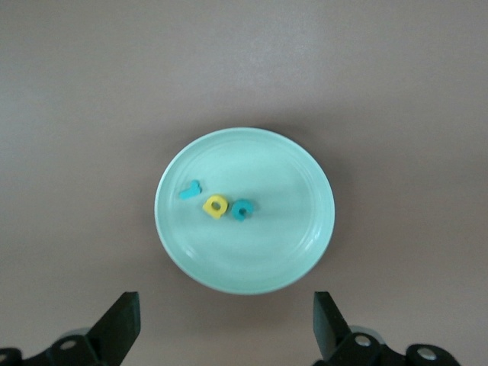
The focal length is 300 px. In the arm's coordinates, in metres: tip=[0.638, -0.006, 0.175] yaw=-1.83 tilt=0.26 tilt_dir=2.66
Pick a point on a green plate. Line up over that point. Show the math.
Green plate: at (258, 255)
Spot straight below the gripper: (245, 189)
Offset right in the picture ≈ 0.014 m
Offset up in the picture ≈ -0.082 m
Picture right, in the arm's axes = (cos(yaw), sin(yaw)) = (cos(-1.83), sin(-1.83)) = (-0.256, -0.967)
Picture up, in the arm's axes = (-sin(yaw), cos(yaw)) = (0.967, -0.256)
Move = offset right × picture right + offset up × picture up = 0.014 × (-0.256, -0.967) + (-0.082) × (0.967, -0.256) = (-0.083, 0.007) m
New position = tip + move = (0.638, -0.006) + (-0.083, 0.007) = (0.555, 0.001) m
Length of the move = √((-0.083)² + 0.007²) = 0.083 m
Already lined up (within 0.02 m)? 0.083 ≥ 0.02, so no
